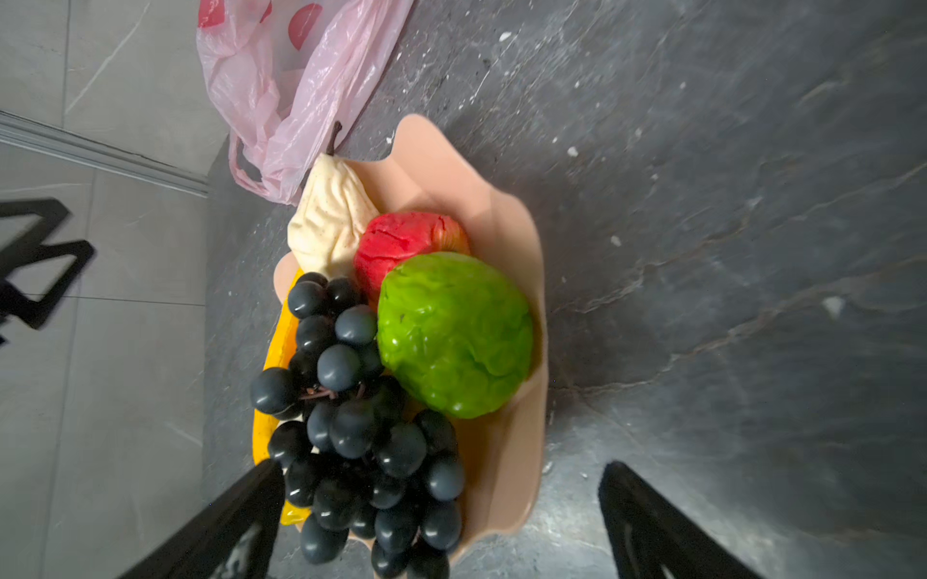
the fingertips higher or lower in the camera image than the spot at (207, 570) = Higher.
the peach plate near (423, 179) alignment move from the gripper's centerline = Left: 1.0 cm, up: 5.3 cm.
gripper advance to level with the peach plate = 15.1 cm.
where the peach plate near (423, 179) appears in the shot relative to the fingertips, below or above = Above.
